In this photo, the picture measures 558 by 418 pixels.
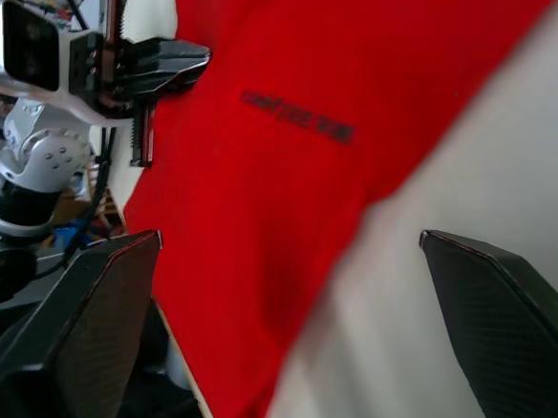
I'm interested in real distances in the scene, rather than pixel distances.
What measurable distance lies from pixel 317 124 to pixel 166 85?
142 millimetres

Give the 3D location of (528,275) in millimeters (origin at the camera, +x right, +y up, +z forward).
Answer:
(45, -12, 68)

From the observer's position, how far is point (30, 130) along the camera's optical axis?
289mm

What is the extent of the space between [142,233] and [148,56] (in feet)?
0.606

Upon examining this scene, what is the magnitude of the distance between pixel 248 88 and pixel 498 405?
0.152 m

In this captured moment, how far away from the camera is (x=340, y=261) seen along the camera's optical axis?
12.9 centimetres

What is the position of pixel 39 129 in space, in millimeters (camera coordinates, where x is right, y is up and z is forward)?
(-189, 63, 290)

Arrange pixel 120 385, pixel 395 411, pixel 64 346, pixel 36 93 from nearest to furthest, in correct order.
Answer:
pixel 64 346 → pixel 120 385 → pixel 395 411 → pixel 36 93

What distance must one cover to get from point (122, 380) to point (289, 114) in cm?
11.0

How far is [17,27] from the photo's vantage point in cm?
20.0

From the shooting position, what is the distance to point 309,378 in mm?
141

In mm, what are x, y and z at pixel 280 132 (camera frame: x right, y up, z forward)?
(1, 32, 154)

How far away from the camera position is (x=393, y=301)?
4.48 inches

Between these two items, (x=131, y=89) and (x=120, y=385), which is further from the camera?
(x=131, y=89)

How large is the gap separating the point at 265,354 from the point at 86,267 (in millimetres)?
106

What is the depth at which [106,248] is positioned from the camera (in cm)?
7.8

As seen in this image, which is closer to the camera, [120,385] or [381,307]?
[120,385]

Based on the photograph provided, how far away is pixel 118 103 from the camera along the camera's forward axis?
0.259m

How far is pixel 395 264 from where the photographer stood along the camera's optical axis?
11.3cm

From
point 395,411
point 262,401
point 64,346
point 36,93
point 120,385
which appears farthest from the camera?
point 36,93

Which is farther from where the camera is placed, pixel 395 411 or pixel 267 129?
pixel 267 129

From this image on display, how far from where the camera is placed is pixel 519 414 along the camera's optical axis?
0.216ft
